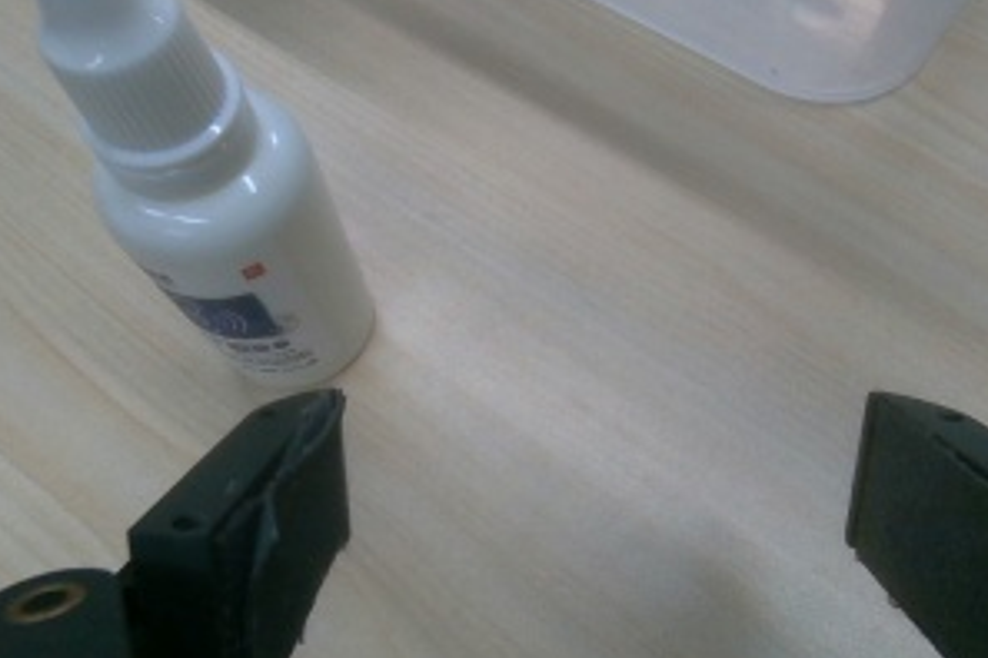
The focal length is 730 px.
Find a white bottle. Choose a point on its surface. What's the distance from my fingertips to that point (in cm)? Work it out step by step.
Where the fingertips would meet: pixel (588, 424), depth ≈ 11.2 cm
White bottle: pixel (217, 207), depth ≈ 9.4 cm
Ahead = object depth - fingertip depth = 9.4 - 11.2 = -1.8 cm
Right of the fingertips ≈ -5.0 cm
Down from the fingertips ≈ -2.9 cm
Distance = √(ahead² + right² + down²) = √((-1.8)² + (-5.0)² + (-2.9)²) = 6.1 cm
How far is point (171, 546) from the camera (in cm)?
6.2
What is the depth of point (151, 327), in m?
0.144
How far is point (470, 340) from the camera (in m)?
0.143
